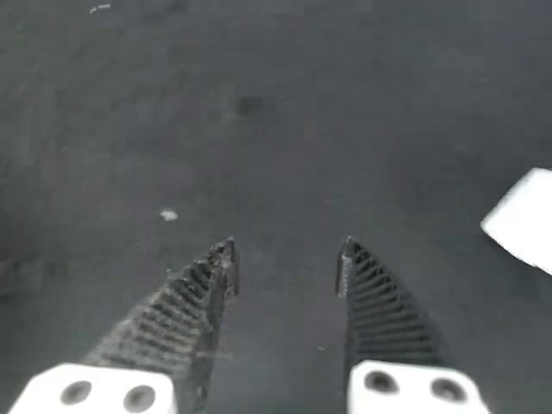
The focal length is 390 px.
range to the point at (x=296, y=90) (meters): 0.220
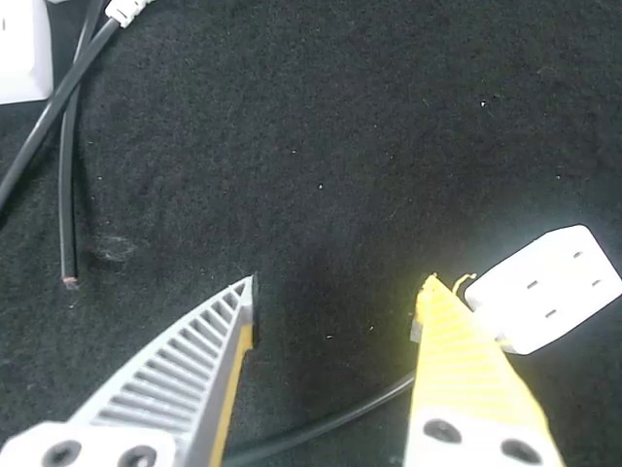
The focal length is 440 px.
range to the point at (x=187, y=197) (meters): 0.168
